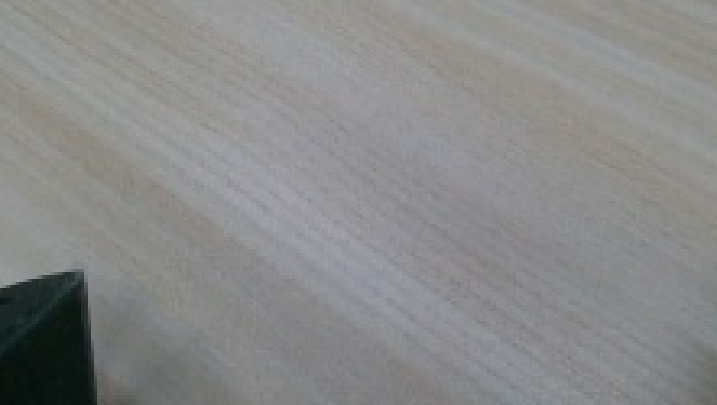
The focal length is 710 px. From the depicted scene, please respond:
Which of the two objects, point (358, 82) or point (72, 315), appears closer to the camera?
point (72, 315)

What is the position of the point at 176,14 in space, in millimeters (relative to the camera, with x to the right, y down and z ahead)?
(-34, -35, 136)

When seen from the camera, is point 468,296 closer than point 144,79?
Yes

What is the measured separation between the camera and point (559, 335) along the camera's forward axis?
10.3cm

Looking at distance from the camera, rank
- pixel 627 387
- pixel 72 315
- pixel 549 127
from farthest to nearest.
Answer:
1. pixel 549 127
2. pixel 627 387
3. pixel 72 315

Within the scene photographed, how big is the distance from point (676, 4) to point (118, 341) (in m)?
0.117

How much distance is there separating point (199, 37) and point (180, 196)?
0.034 metres

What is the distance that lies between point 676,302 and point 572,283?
16 millimetres

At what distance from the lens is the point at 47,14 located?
0.446ft

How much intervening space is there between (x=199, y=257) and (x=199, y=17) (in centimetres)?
5.1

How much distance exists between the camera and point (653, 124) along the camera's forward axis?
0.402ft

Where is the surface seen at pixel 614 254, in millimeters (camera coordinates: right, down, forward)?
(40, 8, 110)

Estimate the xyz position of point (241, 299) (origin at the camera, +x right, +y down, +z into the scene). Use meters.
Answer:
(-0.018, 0.015, 0.106)

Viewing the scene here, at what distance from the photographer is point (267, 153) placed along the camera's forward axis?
12.0 cm

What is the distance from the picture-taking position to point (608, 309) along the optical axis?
0.105 metres

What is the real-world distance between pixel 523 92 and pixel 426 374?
55mm

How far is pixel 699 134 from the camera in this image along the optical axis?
12.1 centimetres

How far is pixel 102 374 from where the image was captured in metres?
0.101

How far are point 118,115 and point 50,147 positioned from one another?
1.3cm

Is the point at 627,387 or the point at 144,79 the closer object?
the point at 627,387

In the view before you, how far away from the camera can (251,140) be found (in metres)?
0.121

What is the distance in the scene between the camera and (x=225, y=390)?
0.325ft

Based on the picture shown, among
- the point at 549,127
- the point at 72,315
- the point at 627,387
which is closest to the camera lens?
the point at 72,315
